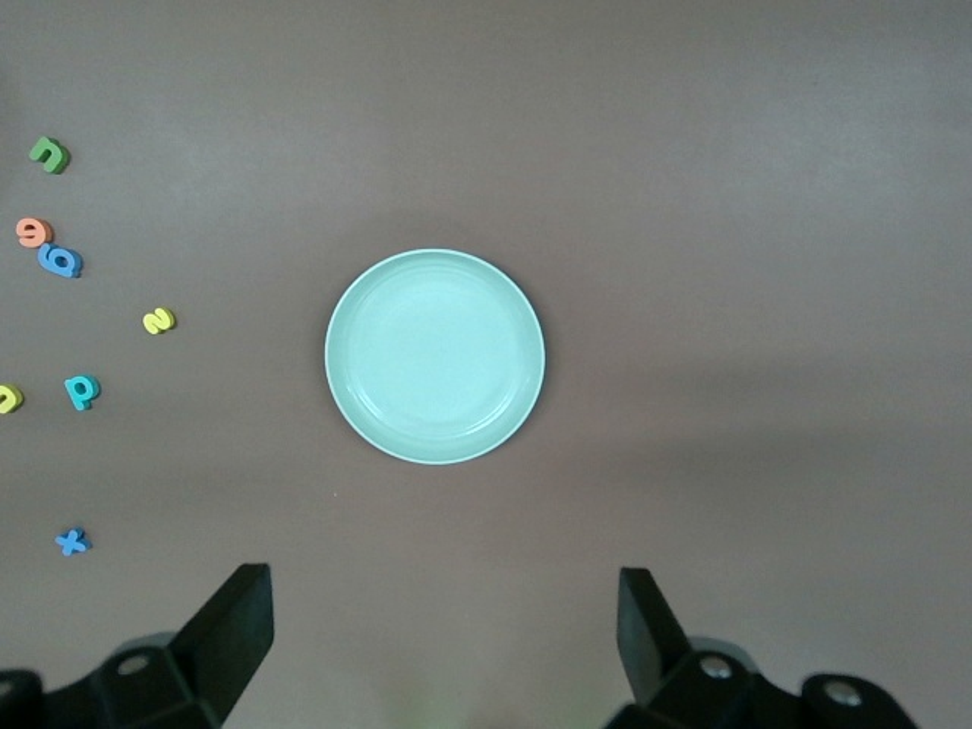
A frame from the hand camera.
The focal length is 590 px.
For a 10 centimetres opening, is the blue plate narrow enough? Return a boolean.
false
